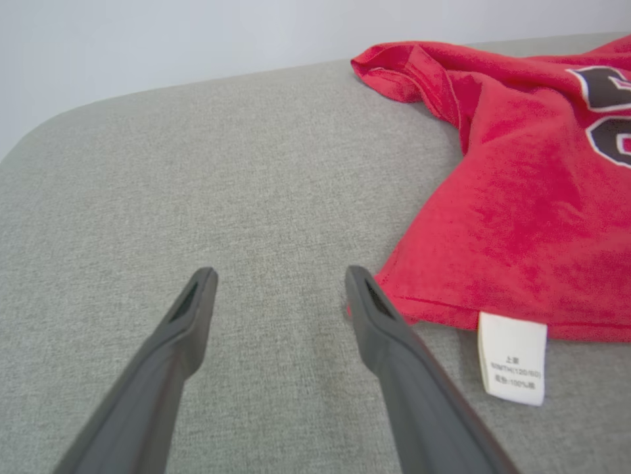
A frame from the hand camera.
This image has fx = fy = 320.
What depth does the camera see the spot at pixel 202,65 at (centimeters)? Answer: Around 46 centimeters
